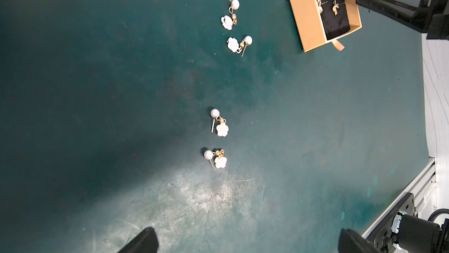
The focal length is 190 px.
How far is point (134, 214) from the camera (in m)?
0.135
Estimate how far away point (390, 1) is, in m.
0.196
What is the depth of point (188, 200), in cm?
15.6
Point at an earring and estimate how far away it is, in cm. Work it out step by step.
Location: (222, 129)
Endpoints: (218, 111), (220, 136)
Size in the image = sqrt((220 - 218)^2 + (136 - 111)^2) = 25 px
Actual size: about 2.1 cm
Distance from the camera = focal length * actual size / size in the image = 190 * 2.1 / 25 = 16.0 cm
